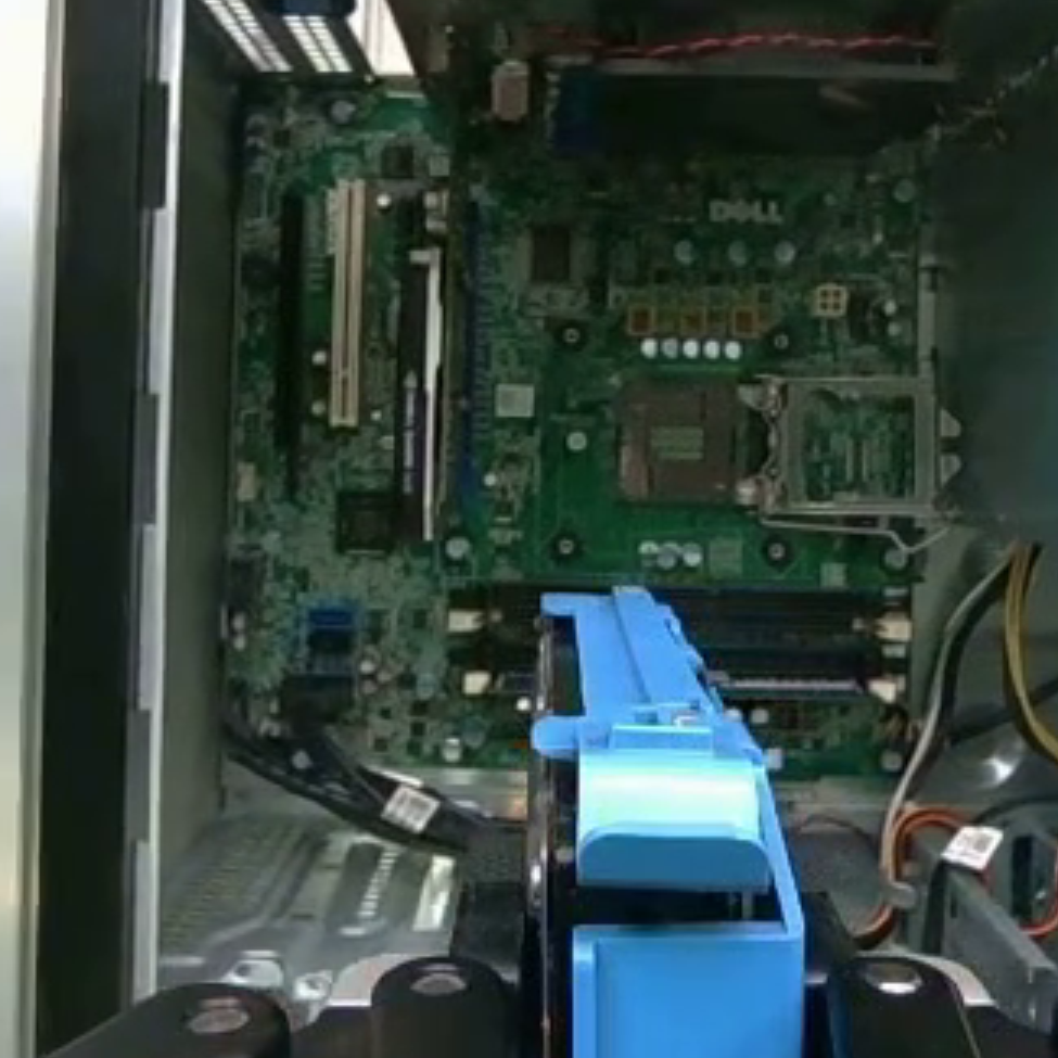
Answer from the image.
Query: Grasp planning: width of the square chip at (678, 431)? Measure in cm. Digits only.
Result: 4.1
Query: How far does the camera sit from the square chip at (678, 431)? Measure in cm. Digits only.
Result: 46.0
